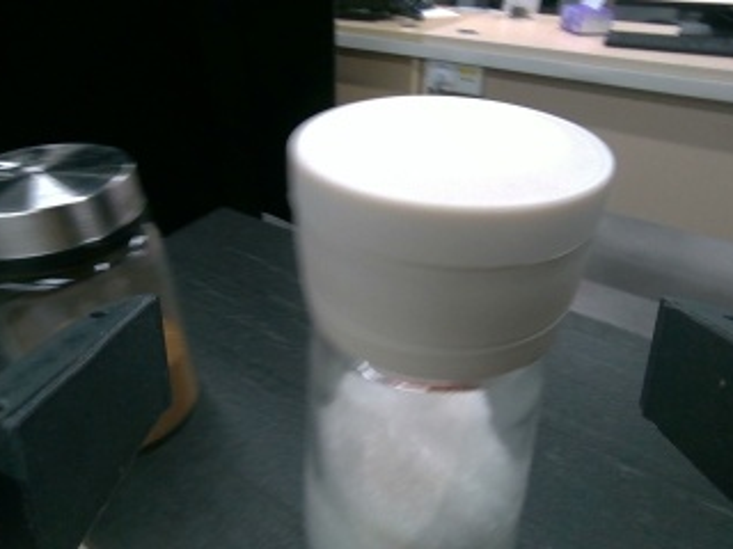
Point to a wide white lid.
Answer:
(447, 229)

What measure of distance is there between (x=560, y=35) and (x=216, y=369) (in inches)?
60.89

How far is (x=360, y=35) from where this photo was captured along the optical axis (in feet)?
5.35

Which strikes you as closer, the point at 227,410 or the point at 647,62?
the point at 227,410

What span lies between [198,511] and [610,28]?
178.9 cm

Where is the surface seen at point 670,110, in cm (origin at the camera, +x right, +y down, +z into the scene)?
(76.2, -41.2, 125.5)

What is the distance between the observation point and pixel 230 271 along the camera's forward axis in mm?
594

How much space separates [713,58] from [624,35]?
277 mm

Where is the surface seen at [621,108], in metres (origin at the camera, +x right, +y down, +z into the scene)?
(0.670, -0.436, 1.312)

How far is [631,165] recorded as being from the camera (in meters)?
1.37

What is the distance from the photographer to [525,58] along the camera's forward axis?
54.75 inches

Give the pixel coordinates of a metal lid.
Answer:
[46, 229]

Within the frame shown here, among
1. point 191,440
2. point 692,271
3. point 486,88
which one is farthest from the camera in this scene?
point 692,271

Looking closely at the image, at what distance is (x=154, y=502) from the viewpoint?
1.174ft

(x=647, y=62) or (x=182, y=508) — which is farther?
(x=647, y=62)

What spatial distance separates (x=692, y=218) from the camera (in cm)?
134.9

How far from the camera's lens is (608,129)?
4.445ft

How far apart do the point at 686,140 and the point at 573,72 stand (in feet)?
1.09

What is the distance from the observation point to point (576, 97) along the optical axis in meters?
1.36
